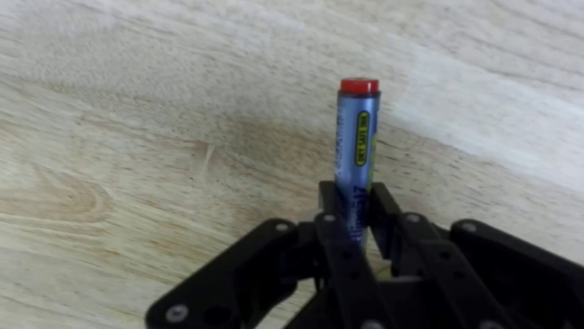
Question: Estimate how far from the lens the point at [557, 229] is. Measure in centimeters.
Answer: Approximately 23.6cm

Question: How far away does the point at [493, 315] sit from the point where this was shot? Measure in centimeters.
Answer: Approximately 7.3cm

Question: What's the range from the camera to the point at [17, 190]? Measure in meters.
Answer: Approximately 0.227m

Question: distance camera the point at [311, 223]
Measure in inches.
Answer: Approximately 5.2in

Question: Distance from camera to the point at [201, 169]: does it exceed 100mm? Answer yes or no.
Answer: Yes

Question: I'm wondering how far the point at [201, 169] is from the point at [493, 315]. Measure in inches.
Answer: Approximately 7.3in

